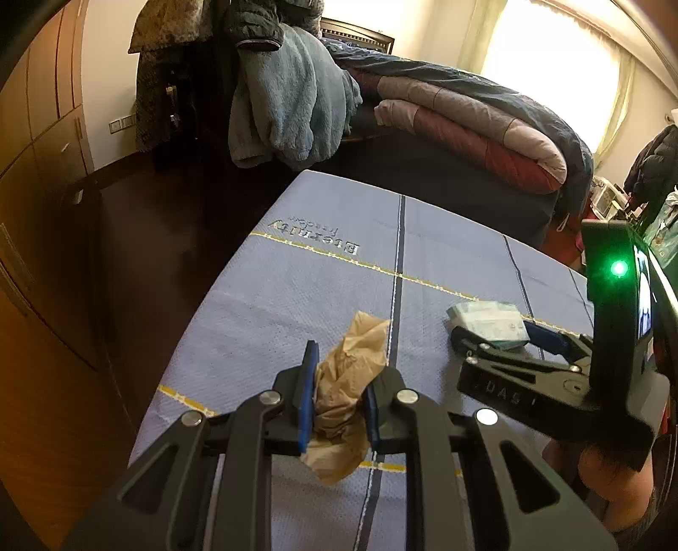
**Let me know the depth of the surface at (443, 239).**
282mm

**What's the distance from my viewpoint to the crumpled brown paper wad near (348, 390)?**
85mm

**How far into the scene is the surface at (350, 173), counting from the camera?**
805mm

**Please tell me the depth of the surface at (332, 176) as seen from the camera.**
335mm

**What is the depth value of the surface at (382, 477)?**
117mm

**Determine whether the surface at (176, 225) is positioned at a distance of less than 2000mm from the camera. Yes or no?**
Yes

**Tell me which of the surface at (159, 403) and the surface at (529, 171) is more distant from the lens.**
The surface at (529, 171)

